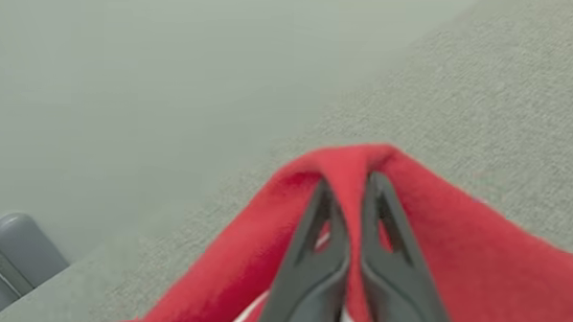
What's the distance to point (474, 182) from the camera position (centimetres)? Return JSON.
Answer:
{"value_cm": 26.9}
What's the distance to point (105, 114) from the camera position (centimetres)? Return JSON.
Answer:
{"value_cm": 59.4}
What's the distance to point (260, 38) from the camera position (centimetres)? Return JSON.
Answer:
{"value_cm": 66.5}
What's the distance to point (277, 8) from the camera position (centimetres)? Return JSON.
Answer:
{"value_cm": 66.3}
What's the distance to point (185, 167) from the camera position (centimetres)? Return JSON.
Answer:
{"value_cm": 68.2}
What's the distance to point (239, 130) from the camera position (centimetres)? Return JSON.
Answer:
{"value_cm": 70.5}
